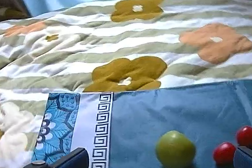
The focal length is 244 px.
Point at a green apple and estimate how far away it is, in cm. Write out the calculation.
Pixel: (175, 150)
Edge pixels: (160, 137), (190, 166)
Size in pixels = √((190 − 160)² + (166 − 137)²) = 42 px
Real size ≈ 5.7 cm
Distance = focal length × real size / size in pixels = 244 × 5.7 / 42 = 33.1 cm
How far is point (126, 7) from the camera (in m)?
1.197
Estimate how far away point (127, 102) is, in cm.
43.7
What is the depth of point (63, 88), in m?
0.796
